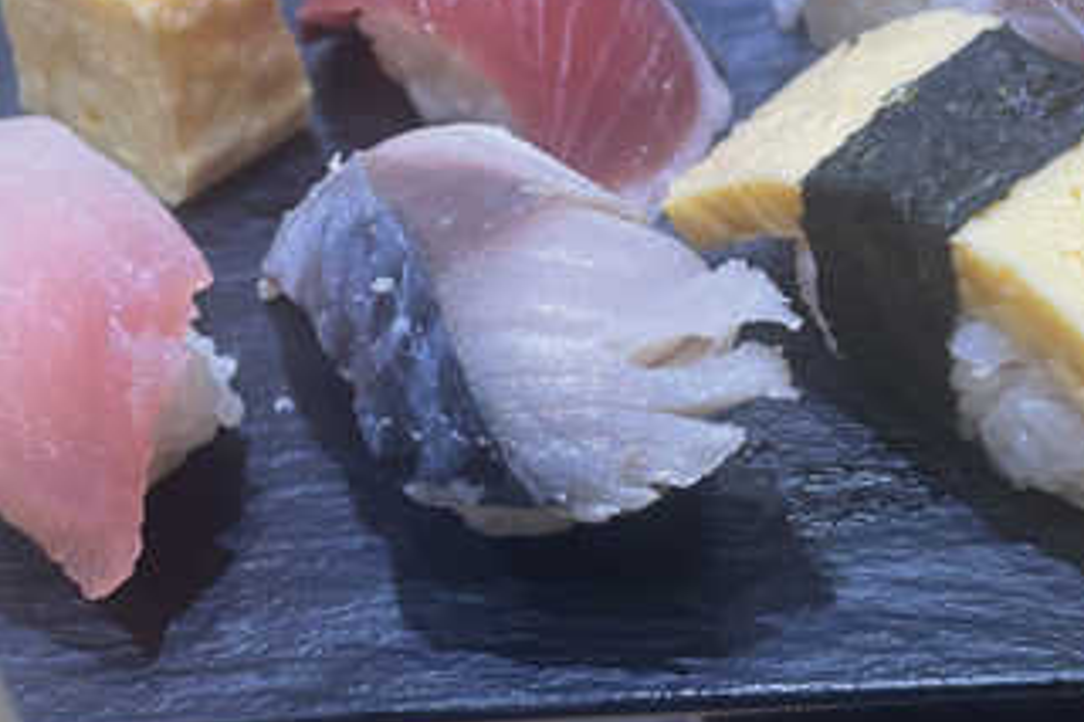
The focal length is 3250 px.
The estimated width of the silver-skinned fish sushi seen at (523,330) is 1.3 inches.
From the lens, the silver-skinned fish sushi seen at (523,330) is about 11.5 inches away.
